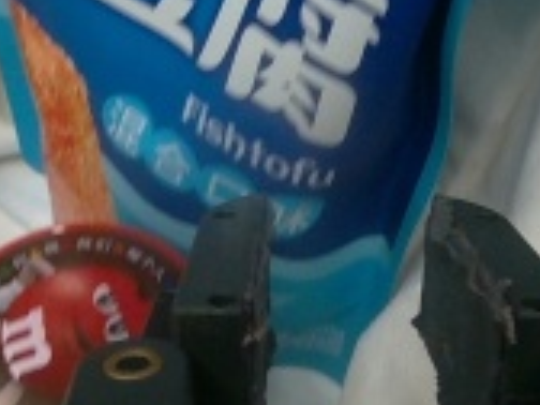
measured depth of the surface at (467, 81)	16.1 centimeters
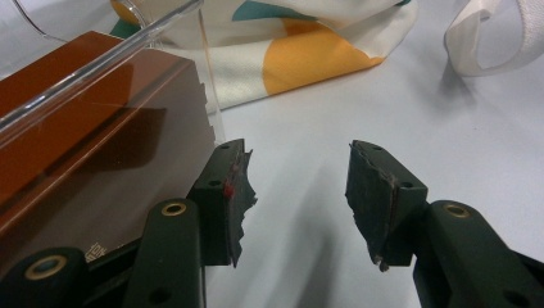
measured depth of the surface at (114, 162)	7.8 centimeters
